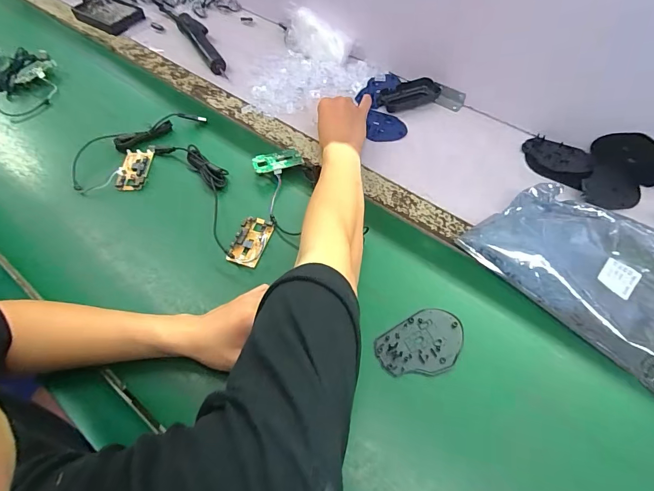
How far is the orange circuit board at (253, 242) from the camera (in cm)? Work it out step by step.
Endpoints: (261, 218), (238, 265)
True size ≈ 7.4 cm
Apparent size = √((261 − 238)² + (265 − 218)²) = 52 px
Focal length ≈ 360 px
Distance = focal length × true size ÷ apparent size = 360 × 7.4 ÷ 52 = 51.2 cm
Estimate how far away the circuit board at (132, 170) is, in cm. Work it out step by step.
Endpoints: (140, 150), (126, 191)
True size ≈ 7.2 cm
Apparent size = √((140 − 126)² + (191 − 150)²) = 43 px
Distance = focal length × true size ÷ apparent size = 360 × 7.2 ÷ 43 = 60.3 cm
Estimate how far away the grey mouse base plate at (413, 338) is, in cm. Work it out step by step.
Endpoints: (373, 342), (463, 342)
True size ≈ 10.9 cm
Apparent size = 463 − 373 = 90 px
Distance = focal length × true size ÷ apparent size = 360 × 10.9 ÷ 90 = 43.6 cm
